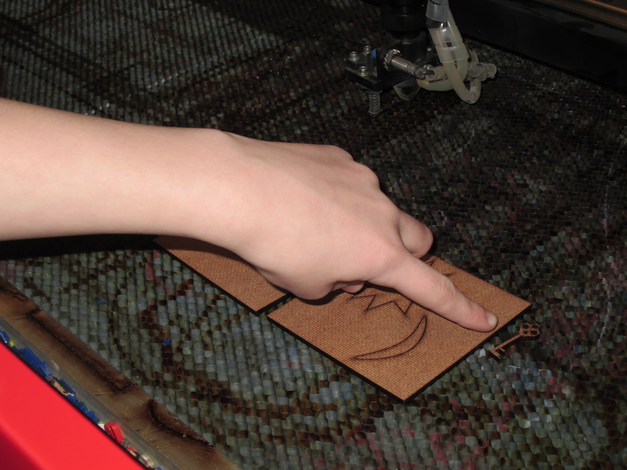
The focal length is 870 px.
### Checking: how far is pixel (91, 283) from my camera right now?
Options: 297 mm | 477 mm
477 mm

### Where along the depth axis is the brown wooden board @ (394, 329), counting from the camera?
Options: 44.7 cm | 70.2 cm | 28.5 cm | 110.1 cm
44.7 cm

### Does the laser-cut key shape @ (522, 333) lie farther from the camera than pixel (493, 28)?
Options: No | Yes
No

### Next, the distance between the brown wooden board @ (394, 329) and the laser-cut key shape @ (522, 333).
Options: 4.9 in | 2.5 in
2.5 in

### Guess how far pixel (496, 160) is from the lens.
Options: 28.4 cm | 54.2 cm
54.2 cm

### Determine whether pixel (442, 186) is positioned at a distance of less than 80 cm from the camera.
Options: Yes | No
Yes

